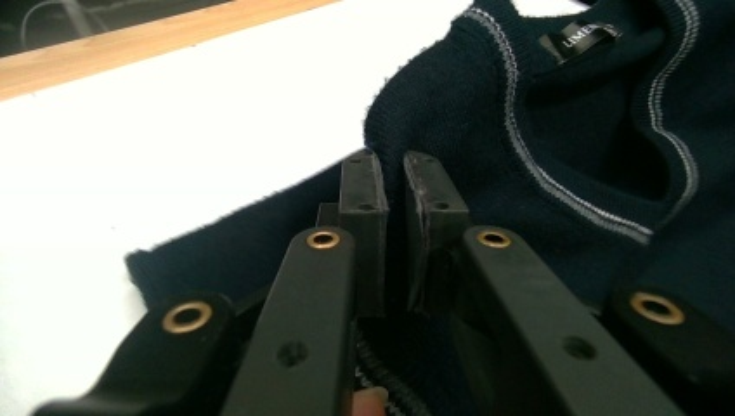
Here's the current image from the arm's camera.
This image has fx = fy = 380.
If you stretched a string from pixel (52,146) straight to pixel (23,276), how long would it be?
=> Best guess: 3.8 in.
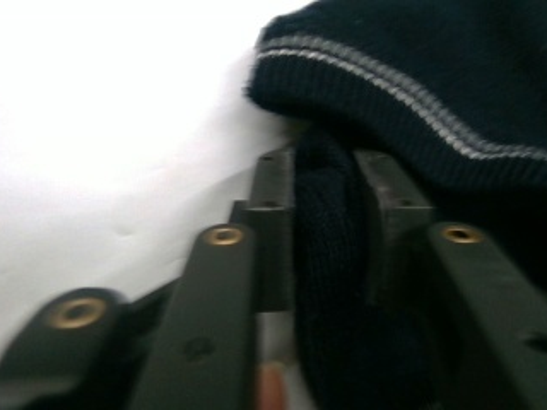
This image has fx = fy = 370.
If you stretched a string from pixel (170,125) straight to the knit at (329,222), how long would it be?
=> Best guess: 2.3 in.
